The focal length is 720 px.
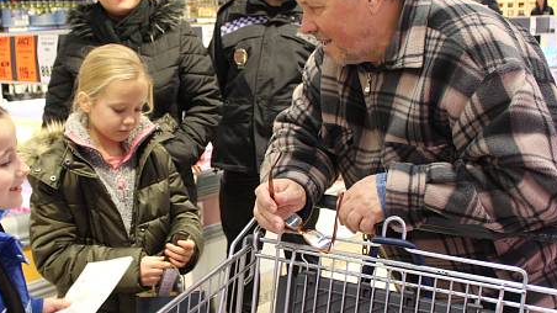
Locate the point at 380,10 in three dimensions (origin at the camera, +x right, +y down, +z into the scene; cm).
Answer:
(20, -29, 142)

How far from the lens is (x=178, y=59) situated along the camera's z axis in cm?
258

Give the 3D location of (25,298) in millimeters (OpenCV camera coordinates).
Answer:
(-555, 312, 1565)

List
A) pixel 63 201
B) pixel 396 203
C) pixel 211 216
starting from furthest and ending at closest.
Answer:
pixel 211 216 → pixel 63 201 → pixel 396 203

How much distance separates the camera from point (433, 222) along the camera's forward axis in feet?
4.52

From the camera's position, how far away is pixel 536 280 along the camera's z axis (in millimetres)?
1477

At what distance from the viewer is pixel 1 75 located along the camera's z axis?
478 cm

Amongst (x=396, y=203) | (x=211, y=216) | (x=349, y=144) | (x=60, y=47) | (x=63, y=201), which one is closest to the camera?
(x=396, y=203)

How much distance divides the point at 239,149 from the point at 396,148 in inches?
55.4

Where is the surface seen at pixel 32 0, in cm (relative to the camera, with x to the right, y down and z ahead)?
(-391, -248, 1132)

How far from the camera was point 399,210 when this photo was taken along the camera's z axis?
1.35 meters

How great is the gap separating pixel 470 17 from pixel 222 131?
1591 millimetres

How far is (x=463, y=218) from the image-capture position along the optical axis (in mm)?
1343

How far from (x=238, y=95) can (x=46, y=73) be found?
6.48 ft

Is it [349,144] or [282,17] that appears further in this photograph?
[282,17]

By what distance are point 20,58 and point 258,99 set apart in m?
2.41

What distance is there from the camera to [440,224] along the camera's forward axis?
1.37 meters

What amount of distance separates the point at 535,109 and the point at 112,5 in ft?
5.53

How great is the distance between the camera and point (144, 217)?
2.16m

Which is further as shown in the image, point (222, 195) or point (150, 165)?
point (222, 195)

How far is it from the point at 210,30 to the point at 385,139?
13.4 feet

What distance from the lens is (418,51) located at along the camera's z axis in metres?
1.42

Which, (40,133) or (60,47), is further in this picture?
(60,47)
